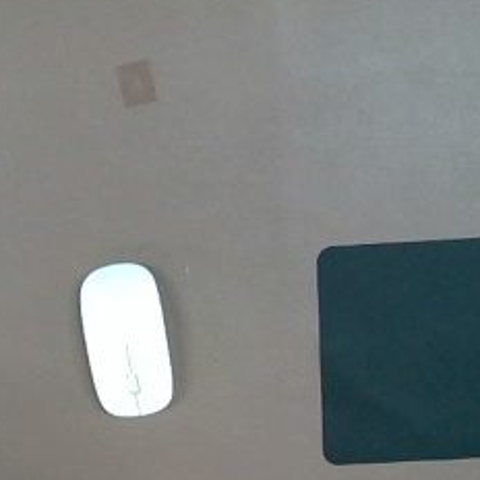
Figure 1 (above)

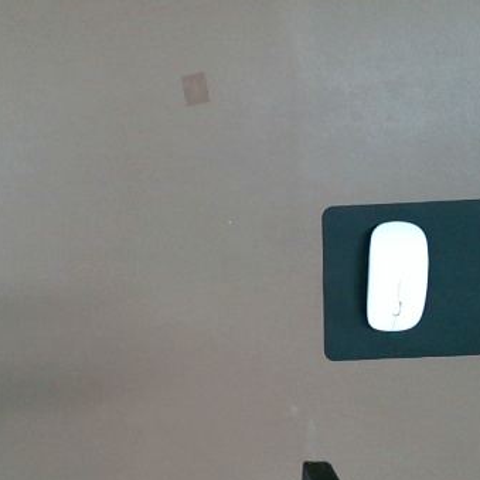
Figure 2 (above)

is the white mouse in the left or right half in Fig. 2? right
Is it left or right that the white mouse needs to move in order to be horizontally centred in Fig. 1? right
